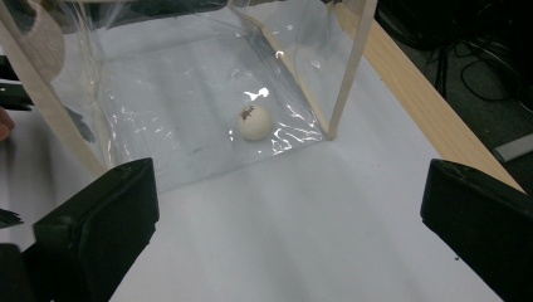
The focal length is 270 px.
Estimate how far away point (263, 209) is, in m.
0.28
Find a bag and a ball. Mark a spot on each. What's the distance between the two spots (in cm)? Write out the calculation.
Bag: at (189, 88), depth ≈ 34.8 cm
Ball: at (253, 121), depth ≈ 32.3 cm
Offset in the image plane ≈ 9.4 cm
Depth offset = 34.8 - 32.3 = 2.5 cm
Distance = √(offset in the image plane² + depth offset²) = √(9.4² + 2.5²) = 9.7 cm
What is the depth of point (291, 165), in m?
0.31
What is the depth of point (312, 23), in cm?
28.7
